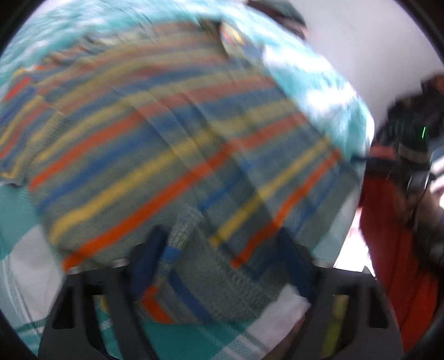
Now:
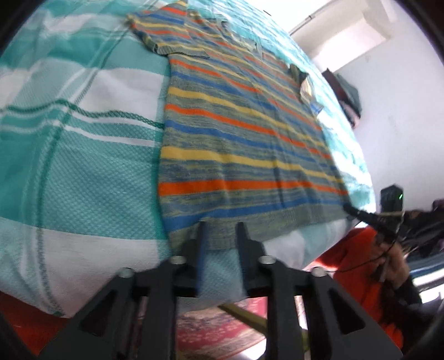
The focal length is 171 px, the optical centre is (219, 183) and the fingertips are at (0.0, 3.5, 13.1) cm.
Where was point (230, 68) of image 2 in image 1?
[100, 105]
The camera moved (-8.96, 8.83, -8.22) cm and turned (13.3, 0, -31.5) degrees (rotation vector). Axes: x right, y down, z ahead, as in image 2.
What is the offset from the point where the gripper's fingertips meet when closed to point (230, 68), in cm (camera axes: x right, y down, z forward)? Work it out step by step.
In image 1: (100, 105)
Lens distortion: too large to triangulate
Estimated depth ≈ 23.3 cm
Right of the camera ≈ 1.8 cm
Down from the camera ≈ -18.7 cm
From the fingertips = (right, down, depth) - fingertips = (1.8, -18.7, 23.3) - (0.0, 3.5, 13.1) = (1.8, -22.2, 10.2) cm
Between the fingers? no
